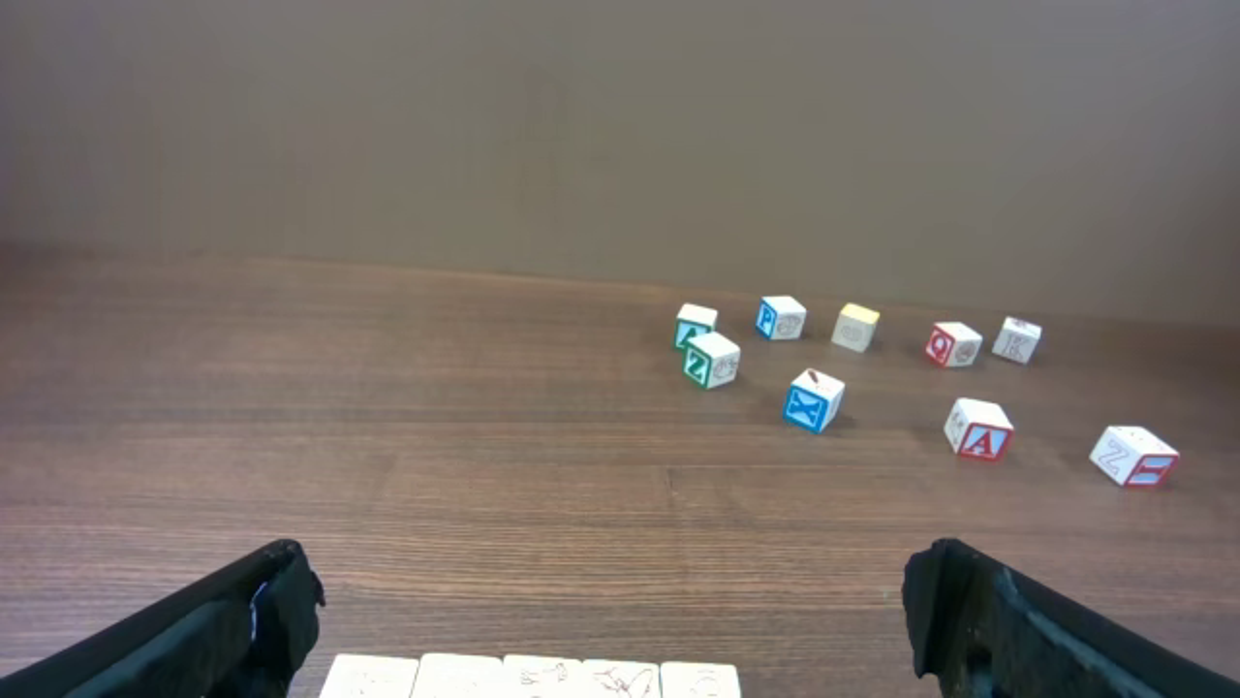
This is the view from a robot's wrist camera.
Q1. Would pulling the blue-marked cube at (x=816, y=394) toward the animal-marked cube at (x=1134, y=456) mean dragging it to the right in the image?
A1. yes

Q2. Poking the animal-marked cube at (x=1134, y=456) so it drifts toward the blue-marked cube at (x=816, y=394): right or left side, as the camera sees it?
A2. right

